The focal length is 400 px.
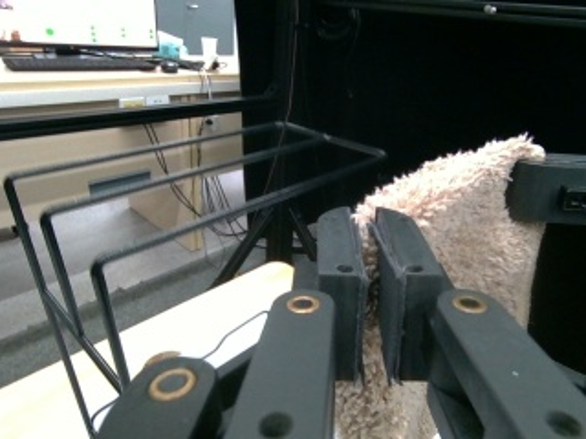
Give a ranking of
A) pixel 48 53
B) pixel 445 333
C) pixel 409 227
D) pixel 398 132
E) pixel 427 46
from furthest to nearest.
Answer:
pixel 48 53
pixel 398 132
pixel 427 46
pixel 409 227
pixel 445 333

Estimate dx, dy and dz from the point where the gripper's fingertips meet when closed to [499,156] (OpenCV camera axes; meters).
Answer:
(0.066, -0.033, 0.044)

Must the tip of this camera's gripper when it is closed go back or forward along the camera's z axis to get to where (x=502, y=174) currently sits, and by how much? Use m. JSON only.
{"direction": "forward", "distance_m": 0.044}

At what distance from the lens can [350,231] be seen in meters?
0.10

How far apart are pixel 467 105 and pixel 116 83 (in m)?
1.08

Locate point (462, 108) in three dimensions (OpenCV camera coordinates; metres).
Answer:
(0.486, -0.317, 1.102)

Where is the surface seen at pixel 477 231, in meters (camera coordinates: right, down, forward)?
(0.076, 0.005, 0.158)

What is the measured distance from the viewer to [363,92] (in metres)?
1.34

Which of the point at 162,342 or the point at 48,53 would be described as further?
the point at 48,53

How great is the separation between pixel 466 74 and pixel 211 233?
1.29 m

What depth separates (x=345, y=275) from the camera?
0.08m

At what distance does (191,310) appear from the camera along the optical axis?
547mm

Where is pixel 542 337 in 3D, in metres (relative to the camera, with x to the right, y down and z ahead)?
(0.745, 0.353, 1.124)

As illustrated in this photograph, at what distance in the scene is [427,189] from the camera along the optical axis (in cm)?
14.1

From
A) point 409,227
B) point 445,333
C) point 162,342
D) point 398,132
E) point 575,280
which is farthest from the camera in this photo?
point 398,132

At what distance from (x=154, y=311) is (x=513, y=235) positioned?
4.658 ft

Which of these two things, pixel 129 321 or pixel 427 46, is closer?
pixel 427 46

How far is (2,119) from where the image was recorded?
0.88 m

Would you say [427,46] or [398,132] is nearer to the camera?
[427,46]

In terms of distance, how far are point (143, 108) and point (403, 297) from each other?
1.11 m

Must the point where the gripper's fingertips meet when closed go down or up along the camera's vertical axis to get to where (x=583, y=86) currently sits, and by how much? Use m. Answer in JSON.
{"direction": "up", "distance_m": 0.316}

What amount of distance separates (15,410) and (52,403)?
1.19 inches

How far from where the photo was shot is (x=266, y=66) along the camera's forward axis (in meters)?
1.31

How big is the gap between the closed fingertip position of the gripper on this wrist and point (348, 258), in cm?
2.7

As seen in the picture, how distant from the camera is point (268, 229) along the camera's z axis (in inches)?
62.80

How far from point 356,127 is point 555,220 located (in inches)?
51.61

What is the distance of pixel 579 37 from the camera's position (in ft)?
2.75
